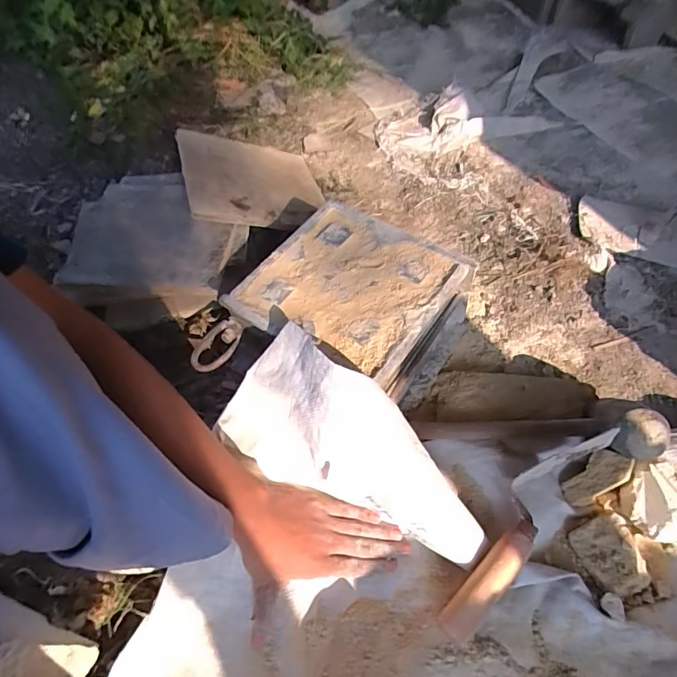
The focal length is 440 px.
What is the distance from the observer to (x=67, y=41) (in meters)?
0.985

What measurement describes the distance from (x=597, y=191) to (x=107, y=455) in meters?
0.914

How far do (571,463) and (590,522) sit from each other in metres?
0.065

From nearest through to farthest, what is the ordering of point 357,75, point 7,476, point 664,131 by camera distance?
point 7,476 < point 664,131 < point 357,75

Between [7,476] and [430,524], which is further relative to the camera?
[430,524]

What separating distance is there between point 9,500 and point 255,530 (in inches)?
9.70

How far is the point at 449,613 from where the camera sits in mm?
430

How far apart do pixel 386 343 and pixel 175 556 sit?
0.958ft

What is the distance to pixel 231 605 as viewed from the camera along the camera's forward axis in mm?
460

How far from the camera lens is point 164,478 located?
29.4 centimetres

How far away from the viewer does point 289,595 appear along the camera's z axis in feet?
1.539

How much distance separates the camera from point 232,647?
0.443 metres

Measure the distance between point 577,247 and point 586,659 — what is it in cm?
55.8

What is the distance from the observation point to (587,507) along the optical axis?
1.667 feet

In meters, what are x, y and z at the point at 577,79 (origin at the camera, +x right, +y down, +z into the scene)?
(0.584, -0.633, 1.080)

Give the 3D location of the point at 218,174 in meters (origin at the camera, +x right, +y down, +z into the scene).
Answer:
(-0.204, -0.279, 0.751)

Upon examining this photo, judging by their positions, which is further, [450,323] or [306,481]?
[450,323]

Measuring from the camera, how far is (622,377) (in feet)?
1.972

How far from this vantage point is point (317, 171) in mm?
915

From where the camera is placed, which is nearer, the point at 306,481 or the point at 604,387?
the point at 306,481

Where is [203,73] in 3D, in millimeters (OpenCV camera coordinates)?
(-318, -621, 1037)

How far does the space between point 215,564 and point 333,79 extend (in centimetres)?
110.6

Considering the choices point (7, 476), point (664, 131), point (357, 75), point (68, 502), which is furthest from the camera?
point (357, 75)
